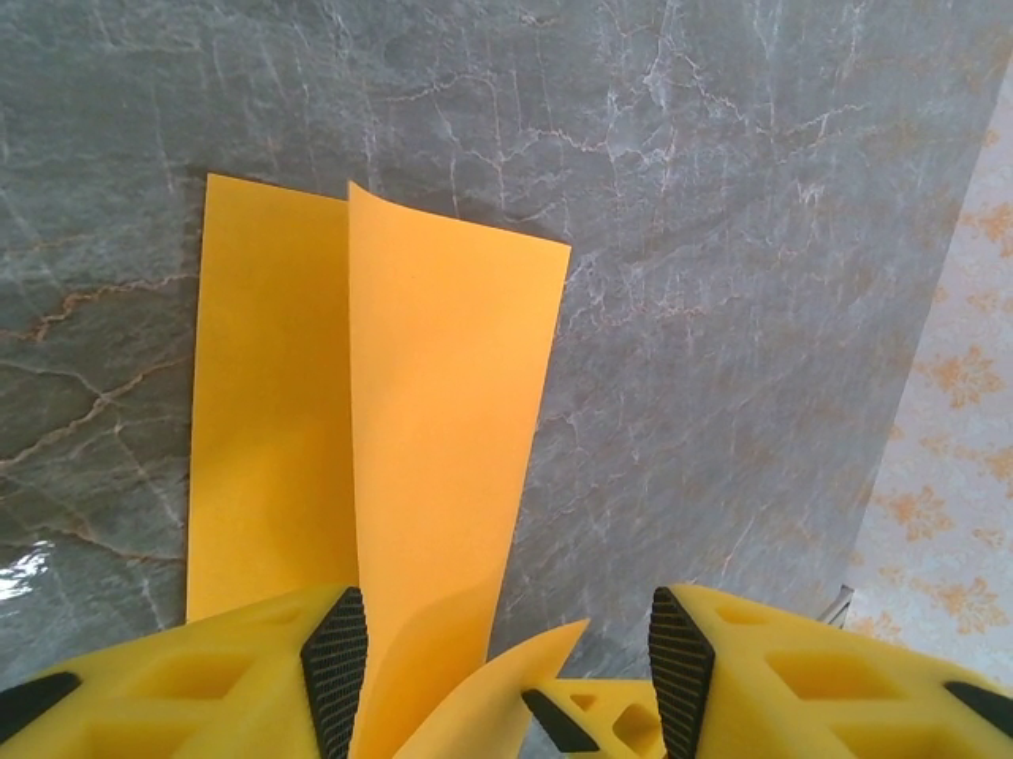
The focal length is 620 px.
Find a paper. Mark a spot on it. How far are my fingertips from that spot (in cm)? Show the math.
Where the fingertips would meet: pixel (506, 611), depth: about 9.4 cm
Paper: pixel (273, 521), depth: about 12.5 cm
Ahead = object depth - fingertip depth = 12.5 - 9.4 = 3.1 cm
Right of the fingertips: about -4.7 cm
Down from the fingertips: about -0.6 cm
Straight-line distance = sqrt(ahead^2 + right^2 + down^2) = sqrt(3.1^2 + (-4.7)^2 + (-0.6)^2) = 5.7 cm
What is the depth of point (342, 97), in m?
0.112
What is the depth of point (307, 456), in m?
0.127
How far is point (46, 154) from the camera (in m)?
0.084
